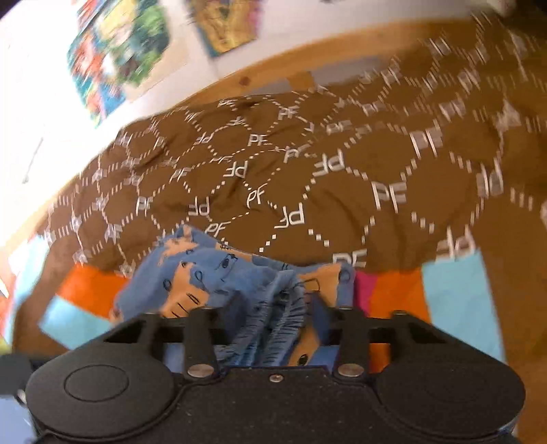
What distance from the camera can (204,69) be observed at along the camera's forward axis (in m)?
0.524

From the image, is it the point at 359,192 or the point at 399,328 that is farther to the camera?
the point at 359,192

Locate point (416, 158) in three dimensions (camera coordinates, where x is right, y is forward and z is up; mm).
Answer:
(127, 210, 75)

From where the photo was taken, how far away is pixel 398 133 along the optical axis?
23.0cm

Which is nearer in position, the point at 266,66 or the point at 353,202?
the point at 353,202

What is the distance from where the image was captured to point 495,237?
0.146m

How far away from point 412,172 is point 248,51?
49.8 centimetres

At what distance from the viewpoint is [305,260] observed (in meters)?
0.217

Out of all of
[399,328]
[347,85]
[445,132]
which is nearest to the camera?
[399,328]

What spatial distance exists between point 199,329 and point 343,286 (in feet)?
0.384

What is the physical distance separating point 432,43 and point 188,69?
1.834 feet

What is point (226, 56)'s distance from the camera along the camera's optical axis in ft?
1.618

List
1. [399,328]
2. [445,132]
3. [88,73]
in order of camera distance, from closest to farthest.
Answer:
[399,328], [445,132], [88,73]

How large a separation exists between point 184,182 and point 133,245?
122mm

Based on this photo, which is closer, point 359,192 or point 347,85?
point 359,192

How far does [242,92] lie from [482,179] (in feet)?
1.545

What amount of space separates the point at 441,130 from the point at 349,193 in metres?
0.124

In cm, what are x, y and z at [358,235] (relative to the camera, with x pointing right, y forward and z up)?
(6.5, 20.7, 0.2)

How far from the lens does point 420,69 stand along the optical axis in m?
0.295

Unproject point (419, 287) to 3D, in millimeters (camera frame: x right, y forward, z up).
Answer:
(97, 160, -34)

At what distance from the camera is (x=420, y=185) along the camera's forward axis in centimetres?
19.8

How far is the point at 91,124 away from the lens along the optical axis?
699 millimetres

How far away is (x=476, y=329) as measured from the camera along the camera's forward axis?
11.7cm
